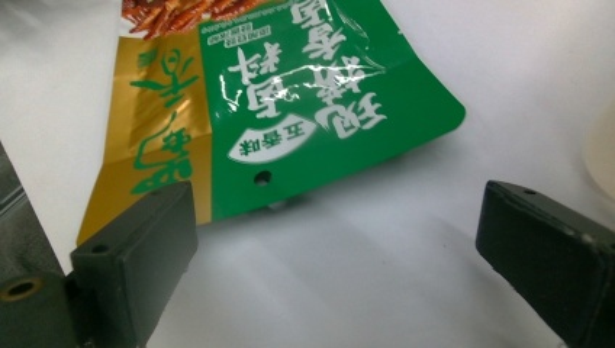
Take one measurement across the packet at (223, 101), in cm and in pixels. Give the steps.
Actual size ≈ 17.1 cm
Opposite edges: (109, 120), (427, 69)
Apparent size = √((427 - 109)² + (120 - 69)²) = 322 px
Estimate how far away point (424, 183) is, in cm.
12.4
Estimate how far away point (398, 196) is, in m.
0.124
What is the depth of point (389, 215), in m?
0.121
